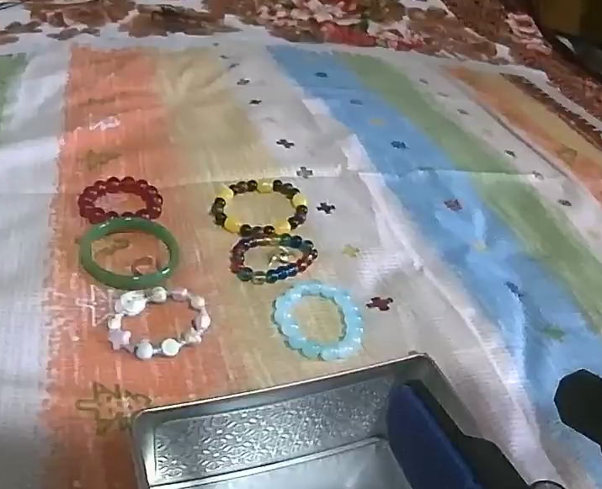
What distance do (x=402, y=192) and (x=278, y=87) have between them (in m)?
0.260

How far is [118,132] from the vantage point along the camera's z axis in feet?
1.666

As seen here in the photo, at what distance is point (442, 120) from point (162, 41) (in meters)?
0.443

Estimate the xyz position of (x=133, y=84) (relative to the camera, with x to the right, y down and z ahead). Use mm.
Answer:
(-206, -205, 609)

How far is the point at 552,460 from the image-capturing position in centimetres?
27.5

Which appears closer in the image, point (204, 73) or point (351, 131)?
point (351, 131)

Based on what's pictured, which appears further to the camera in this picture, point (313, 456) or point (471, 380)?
point (471, 380)

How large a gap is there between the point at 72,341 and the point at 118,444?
3.10 inches

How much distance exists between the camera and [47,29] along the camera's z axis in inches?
30.02

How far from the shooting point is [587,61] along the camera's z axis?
1.109 m

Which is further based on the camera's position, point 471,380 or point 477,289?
point 477,289

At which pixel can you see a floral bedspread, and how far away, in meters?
[253,0], 0.958 meters

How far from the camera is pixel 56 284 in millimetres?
320

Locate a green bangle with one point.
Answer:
(130, 254)

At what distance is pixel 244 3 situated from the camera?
0.944 metres

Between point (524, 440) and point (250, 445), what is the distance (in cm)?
17.5

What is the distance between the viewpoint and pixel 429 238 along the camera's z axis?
0.451m

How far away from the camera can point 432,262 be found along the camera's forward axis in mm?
423

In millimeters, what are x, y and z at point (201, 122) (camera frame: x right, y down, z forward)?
(-106, -134, 550)
